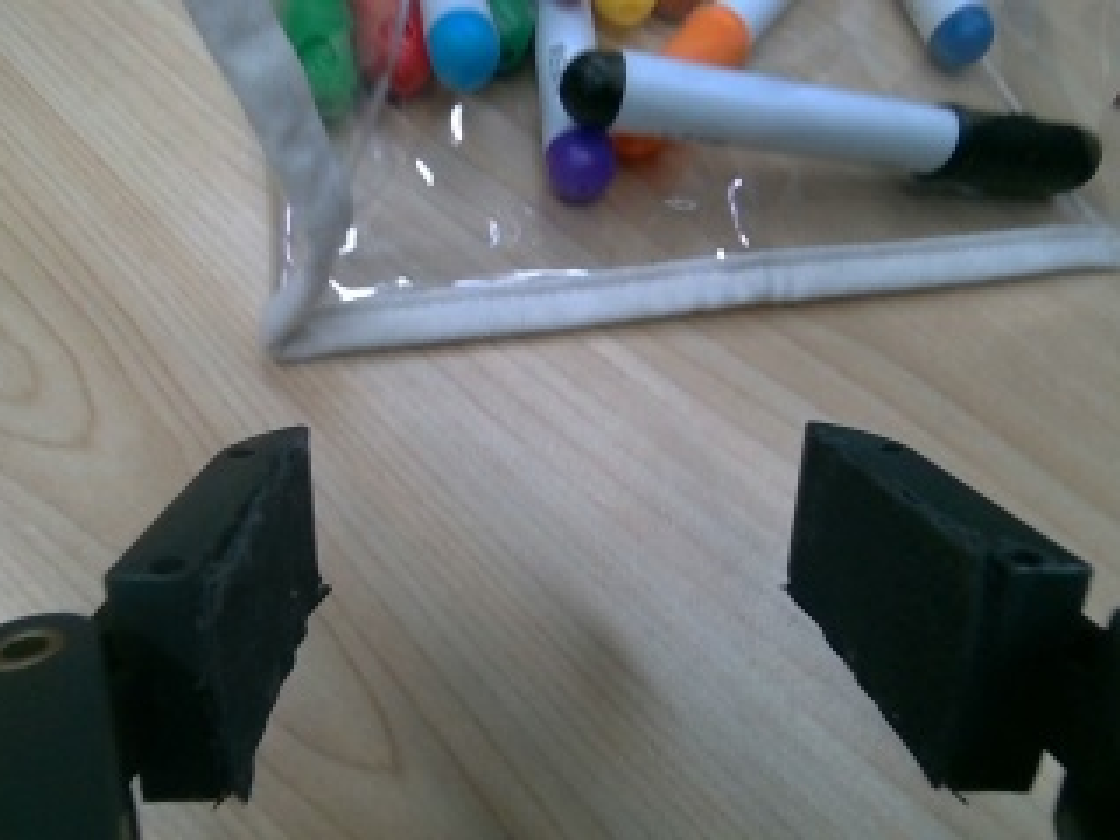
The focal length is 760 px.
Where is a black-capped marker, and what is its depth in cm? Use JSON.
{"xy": [1016, 155], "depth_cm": 17.4}
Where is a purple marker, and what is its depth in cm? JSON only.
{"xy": [579, 148], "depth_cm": 16.0}
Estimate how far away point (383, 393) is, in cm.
14.4
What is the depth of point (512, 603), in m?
0.130
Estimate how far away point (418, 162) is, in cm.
17.1
